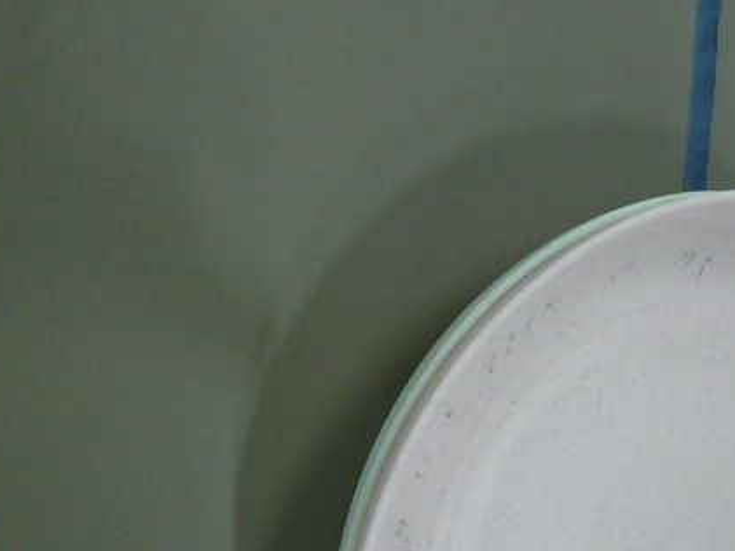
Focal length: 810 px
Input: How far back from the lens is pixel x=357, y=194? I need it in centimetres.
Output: About 21.4 cm from the camera.
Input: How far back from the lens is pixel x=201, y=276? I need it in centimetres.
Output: About 20.2 cm from the camera.
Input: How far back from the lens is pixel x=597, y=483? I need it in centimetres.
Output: About 23.4 cm from the camera.
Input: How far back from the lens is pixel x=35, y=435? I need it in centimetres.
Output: About 19.4 cm from the camera.
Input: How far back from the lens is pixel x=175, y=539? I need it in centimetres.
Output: About 20.9 cm from the camera.
